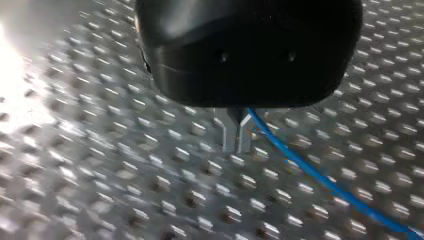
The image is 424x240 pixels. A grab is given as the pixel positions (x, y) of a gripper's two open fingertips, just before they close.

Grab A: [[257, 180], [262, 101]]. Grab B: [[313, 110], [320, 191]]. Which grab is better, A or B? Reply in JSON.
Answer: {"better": "A", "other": "misses"}

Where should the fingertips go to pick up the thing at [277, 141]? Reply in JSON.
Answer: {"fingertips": [[261, 155], [266, 122]]}

